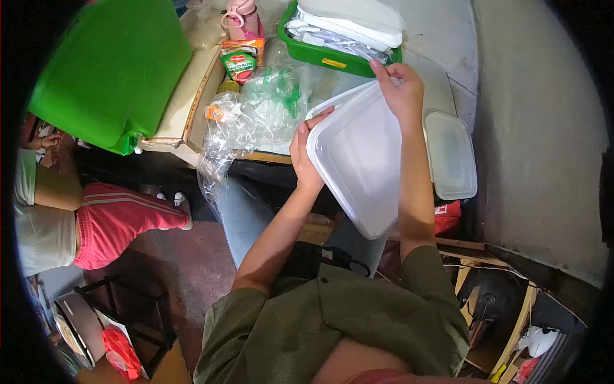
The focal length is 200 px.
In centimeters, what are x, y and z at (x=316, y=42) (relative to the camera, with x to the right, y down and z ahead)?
(0.2, -43.1, 42.2)

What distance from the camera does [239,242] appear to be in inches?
20.48

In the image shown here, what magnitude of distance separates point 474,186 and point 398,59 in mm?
541

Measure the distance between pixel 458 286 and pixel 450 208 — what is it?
66.5 cm

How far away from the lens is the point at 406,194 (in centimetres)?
33.2

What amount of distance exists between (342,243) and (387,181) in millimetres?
278

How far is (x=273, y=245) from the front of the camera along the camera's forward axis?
35.0cm

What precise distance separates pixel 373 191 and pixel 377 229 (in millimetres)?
109

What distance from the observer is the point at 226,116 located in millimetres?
440

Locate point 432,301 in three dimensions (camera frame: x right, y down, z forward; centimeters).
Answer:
(16.8, 15.0, 21.5)

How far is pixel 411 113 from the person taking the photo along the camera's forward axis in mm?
268

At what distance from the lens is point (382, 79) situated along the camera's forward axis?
25.9 cm

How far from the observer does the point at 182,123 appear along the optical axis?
347 millimetres

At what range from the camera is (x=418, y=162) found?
12.01 inches

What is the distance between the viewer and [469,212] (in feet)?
4.258

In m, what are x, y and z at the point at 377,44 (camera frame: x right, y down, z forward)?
(0.173, -0.422, 0.404)

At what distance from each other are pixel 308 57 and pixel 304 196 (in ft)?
1.478
